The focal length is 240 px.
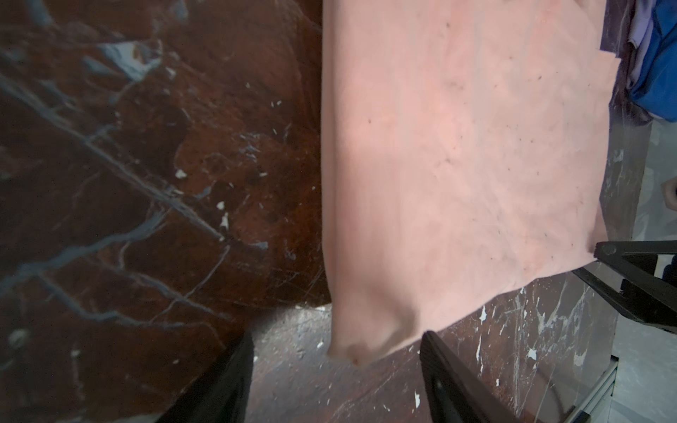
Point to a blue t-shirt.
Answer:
(659, 73)

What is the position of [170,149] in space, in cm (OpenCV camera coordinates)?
(-5.4, -1.8, 7.7)

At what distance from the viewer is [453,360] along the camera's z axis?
7.6cm

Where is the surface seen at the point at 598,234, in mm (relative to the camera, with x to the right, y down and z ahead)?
(260, 22, 235)

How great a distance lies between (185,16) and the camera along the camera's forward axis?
2.96 inches

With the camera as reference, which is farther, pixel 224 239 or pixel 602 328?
pixel 602 328

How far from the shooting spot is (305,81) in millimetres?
96

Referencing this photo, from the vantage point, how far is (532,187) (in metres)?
0.170

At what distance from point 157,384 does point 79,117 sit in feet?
0.272

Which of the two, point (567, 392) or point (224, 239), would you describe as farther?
point (567, 392)

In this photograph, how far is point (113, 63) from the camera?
0.068 meters

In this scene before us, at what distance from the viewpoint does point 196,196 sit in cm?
8.2

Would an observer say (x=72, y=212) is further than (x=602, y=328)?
No

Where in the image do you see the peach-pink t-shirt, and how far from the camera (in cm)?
[457, 146], 11.9 cm

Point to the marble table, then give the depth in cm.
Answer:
(146, 183), 7.5 cm

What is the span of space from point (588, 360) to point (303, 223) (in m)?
0.563

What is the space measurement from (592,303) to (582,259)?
0.730ft

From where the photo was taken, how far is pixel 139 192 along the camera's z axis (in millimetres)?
74

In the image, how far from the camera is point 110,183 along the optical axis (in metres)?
0.071

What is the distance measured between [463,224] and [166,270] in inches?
5.18
